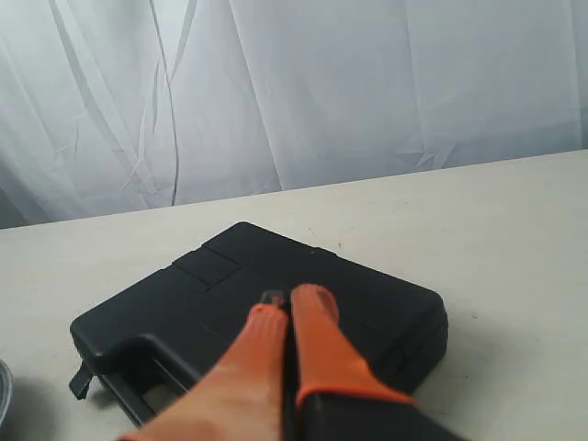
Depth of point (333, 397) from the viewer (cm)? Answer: The camera is 7.0 centimeters from point (333, 397).
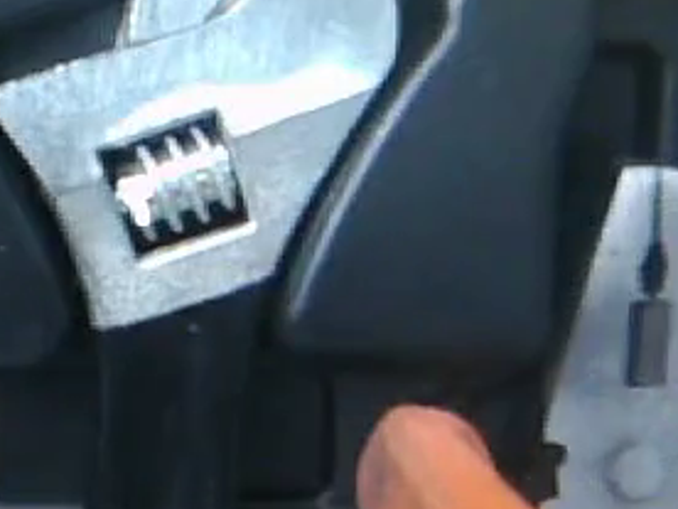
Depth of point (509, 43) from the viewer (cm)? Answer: The camera is 14.4 centimeters from point (509, 43).
